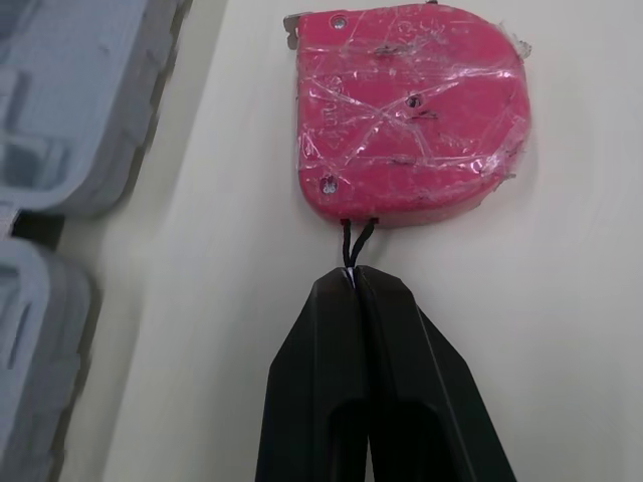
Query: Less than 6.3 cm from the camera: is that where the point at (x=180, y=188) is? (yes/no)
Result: no
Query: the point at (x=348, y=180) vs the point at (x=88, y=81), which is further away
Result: It would be the point at (x=88, y=81).
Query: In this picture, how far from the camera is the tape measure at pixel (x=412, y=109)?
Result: 9.8 cm, roughly.
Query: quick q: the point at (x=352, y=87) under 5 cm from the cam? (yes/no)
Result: no
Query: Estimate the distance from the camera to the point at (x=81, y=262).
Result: Roughly 11.9 cm.
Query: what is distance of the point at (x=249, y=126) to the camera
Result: That's 12.4 cm.
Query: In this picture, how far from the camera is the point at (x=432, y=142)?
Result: Maybe 9.6 cm.
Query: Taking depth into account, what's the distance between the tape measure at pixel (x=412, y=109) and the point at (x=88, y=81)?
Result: I get 10.9 cm.
